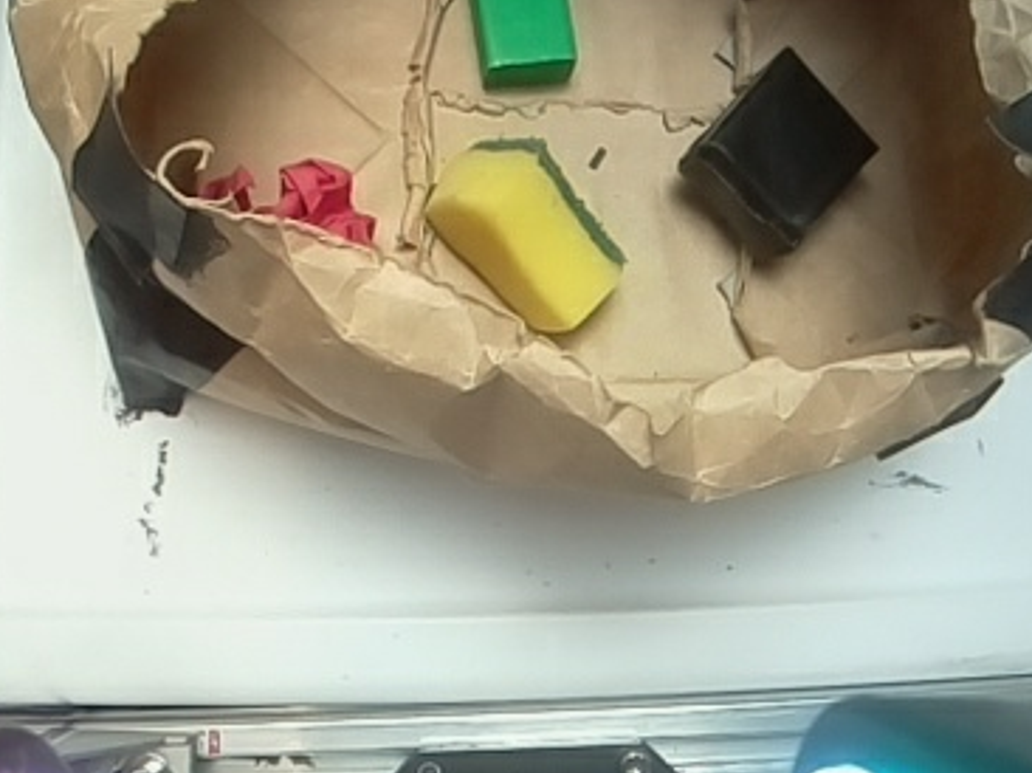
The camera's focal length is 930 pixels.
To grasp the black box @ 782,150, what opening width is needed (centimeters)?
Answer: 5.0 cm or so.
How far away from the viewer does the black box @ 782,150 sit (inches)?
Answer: It's roughly 10.6 in from the lens.
